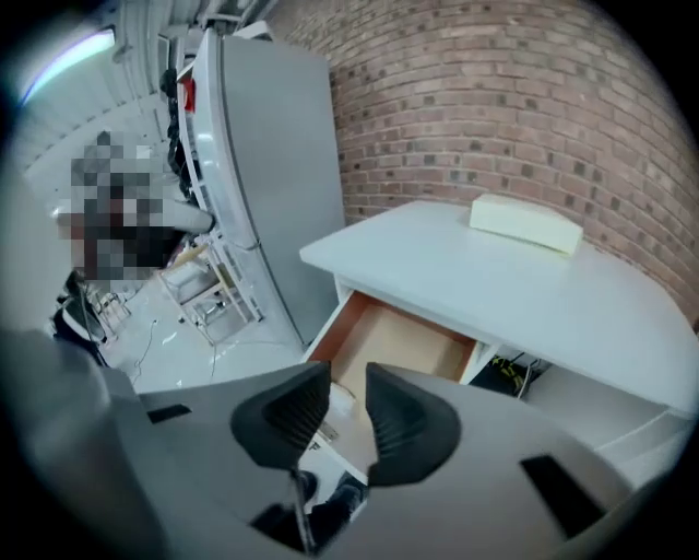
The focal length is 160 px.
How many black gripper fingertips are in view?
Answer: Two
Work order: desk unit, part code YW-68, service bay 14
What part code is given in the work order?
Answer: YW-68
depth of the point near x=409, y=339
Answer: 37.4 centimeters
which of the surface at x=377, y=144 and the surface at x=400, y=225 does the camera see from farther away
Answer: the surface at x=377, y=144
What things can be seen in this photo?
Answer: A white desk with an open drawer, a pale block, a tall grey fridge-like cabinet, a brick wall and a black-tipped gripper.
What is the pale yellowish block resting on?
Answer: A white desktop
